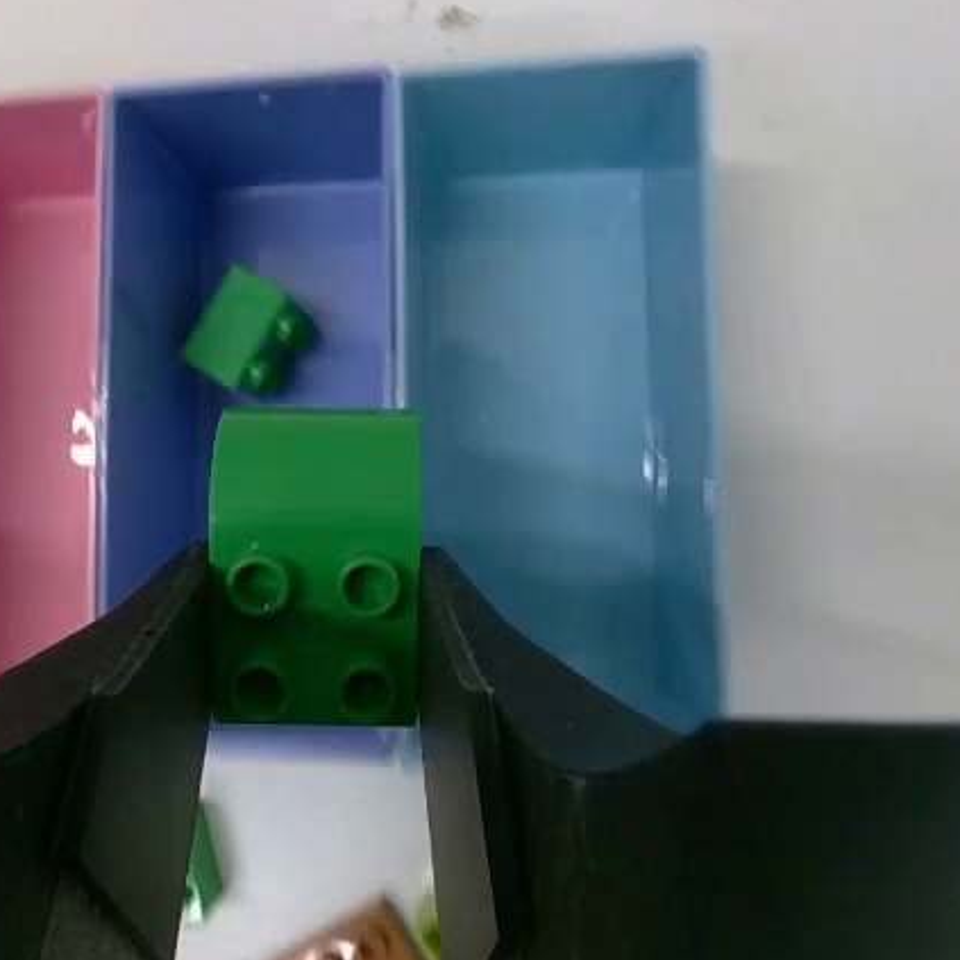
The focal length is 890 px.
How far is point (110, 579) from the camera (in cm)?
22.2
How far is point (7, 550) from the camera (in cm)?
29.5
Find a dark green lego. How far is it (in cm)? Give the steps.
Position in the image: (314, 486)
Edge pixels: (311, 723), (317, 412)
Span in the image = √((317 − 311)² + (723 − 412)²) = 311 px
Actual span ≈ 4.8 cm
Depth = focal length × actual span / span in the image = 890 × 4.8 / 311 = 13.7 cm
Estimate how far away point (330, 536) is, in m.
0.133
